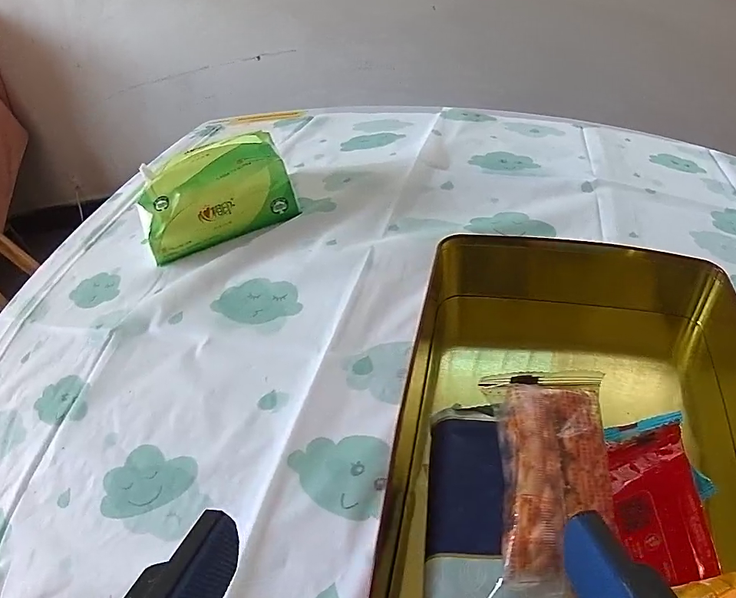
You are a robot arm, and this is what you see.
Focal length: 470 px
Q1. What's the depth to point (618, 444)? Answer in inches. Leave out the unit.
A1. 6.6

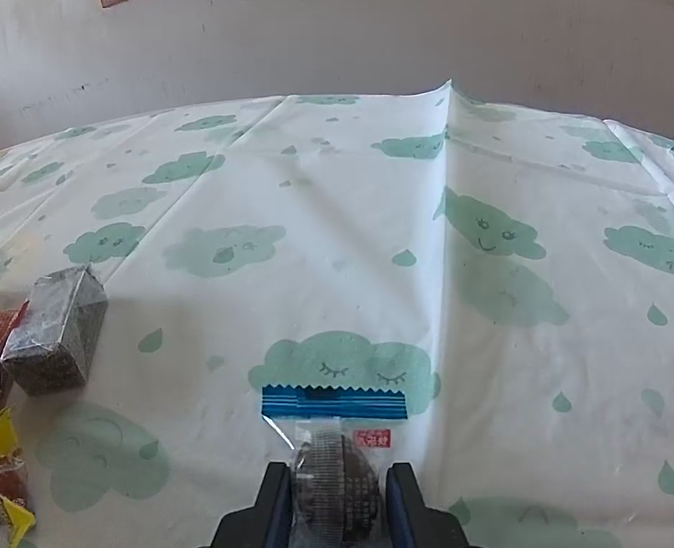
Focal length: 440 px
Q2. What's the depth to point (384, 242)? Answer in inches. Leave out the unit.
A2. 8.6

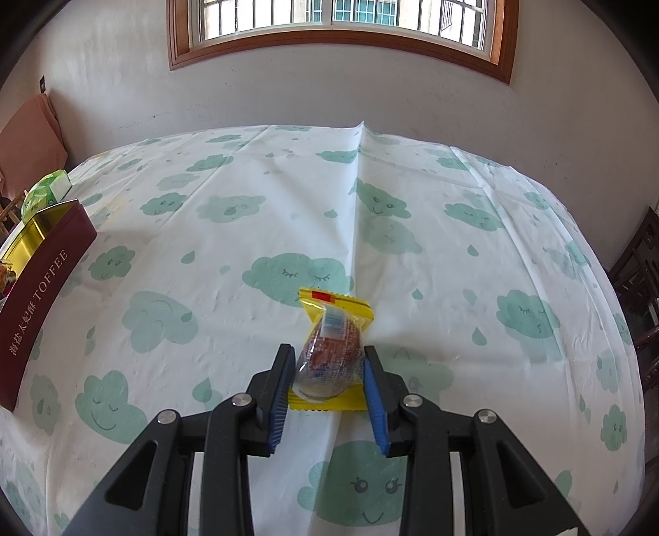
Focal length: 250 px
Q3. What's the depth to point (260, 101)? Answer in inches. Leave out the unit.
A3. 34.5

